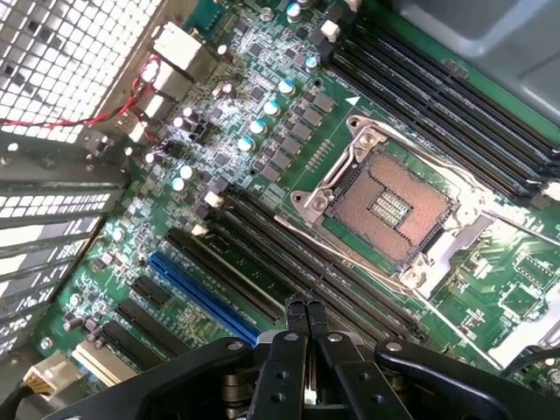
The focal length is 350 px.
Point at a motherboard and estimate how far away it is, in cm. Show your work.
Location: (333, 161)
Endpoints: (124, 196), (554, 196)
Span in the image = 554 - 124 = 430 px
Real span: about 25.3 cm
Distance from the camera = focal length * real span / span in the image = 350 * 25.3 / 430 = 20.6 cm
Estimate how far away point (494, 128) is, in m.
0.188
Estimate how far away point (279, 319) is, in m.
0.215
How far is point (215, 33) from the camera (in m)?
0.213
